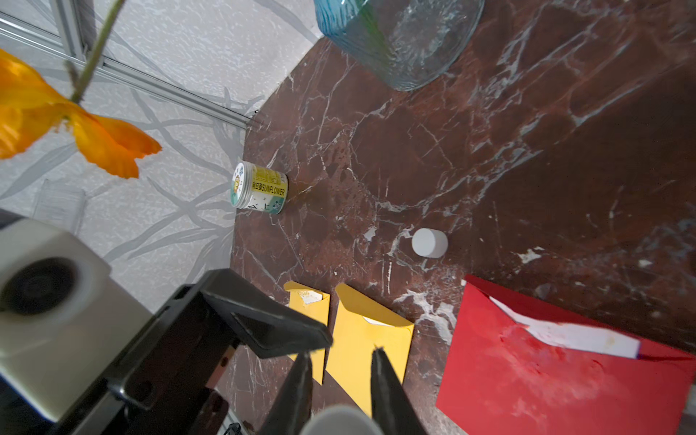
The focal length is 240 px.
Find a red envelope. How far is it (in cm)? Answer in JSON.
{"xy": [545, 369], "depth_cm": 15.7}
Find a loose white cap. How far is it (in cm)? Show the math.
Pixel: (430, 243)
Edge pixels: (412, 239), (447, 247)
Size in pixels = √((447 - 412)² + (247 - 239)²) = 36 px
Actual size ≈ 3.1 cm
Depth = focal length × actual size / size in pixels = 240 × 3.1 / 36 = 20.7 cm
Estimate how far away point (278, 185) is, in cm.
47.4
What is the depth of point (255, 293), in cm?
14.4
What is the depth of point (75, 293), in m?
0.100
